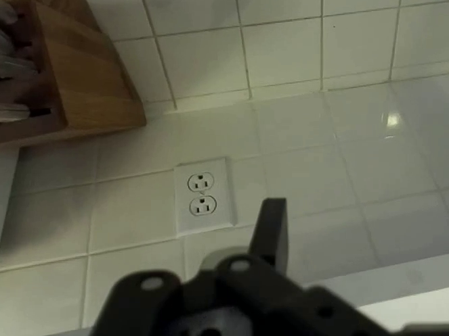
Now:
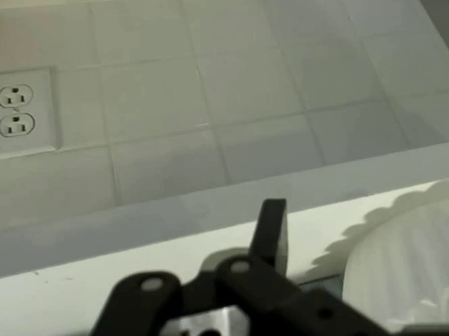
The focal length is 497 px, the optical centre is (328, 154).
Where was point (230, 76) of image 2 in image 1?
[370, 159]
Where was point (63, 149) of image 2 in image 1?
[239, 225]
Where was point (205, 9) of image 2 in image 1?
[344, 102]
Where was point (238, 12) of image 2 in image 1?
[372, 103]
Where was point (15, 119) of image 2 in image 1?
[202, 201]
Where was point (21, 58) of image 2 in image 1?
[203, 150]
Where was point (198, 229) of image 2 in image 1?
[415, 290]
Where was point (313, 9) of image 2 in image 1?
[438, 96]
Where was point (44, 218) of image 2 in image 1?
hidden
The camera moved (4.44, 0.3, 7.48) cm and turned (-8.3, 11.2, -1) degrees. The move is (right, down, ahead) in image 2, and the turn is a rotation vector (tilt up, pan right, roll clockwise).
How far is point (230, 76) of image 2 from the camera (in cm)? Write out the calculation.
Match in image 1: (370, 159)
Lens distortion: small
Without the rotation = (370, 159) rotated by (8.3, -11.2, 1) degrees = (273, 86)
Parallax in x = 273 - 230 = 43 px
Pixels from centre = 273 - 328 = -55 px
Depth = (focal length × move right - pixels from centre × move ahead) / parallax = (497 × 4.44 - (-55) × 7.48) / 43 = (2206.68 - (-411.4)) / 43 = 2618.08 / 43 = 60.9 cm
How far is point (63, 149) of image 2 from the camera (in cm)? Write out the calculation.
Match in image 1: (239, 225)
Lens distortion: small
Without the rotation = (239, 225) rotated by (8.3, -11.2, 1) degrees = (134, 152)
Parallax in x = 134 - 63 = 71 px
Pixels from centre = 134 - 328 = -194 px
Depth = (focal length × move right - pixels from centre × move ahead) / parallax = (497 × 4.44 - (-194) × 7.48) / 71 = (2206.68 - (-1451.12)) / 71 = 3657.8 / 71 = 51.5 cm
